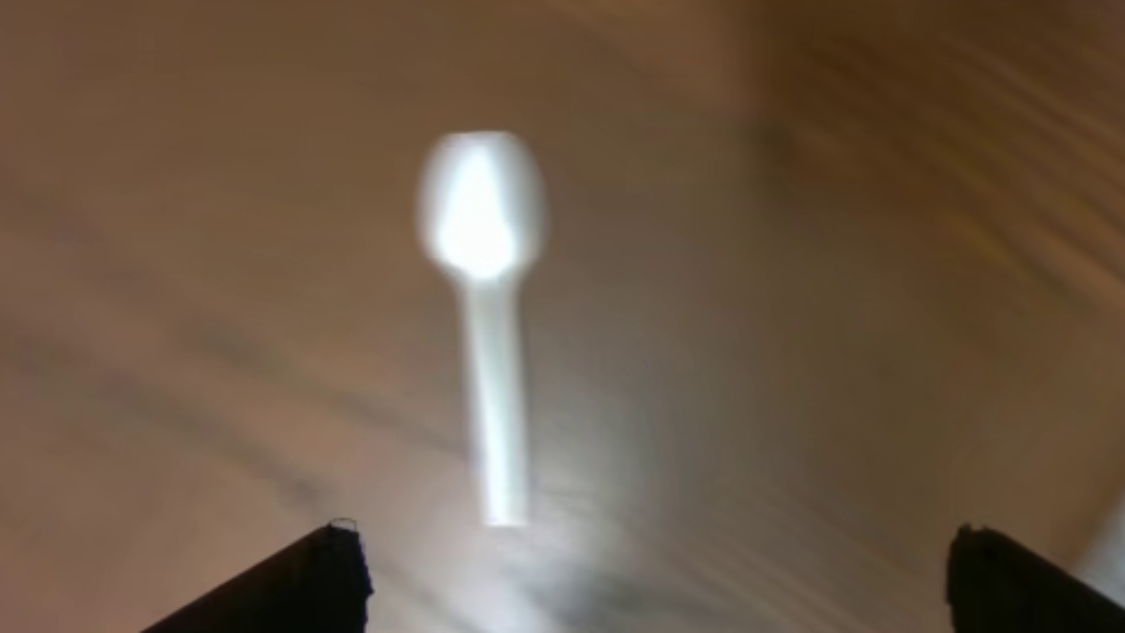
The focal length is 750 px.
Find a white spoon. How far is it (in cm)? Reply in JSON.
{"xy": [484, 203], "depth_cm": 31.6}
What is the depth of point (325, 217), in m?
0.322
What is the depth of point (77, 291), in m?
0.333
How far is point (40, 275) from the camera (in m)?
0.334
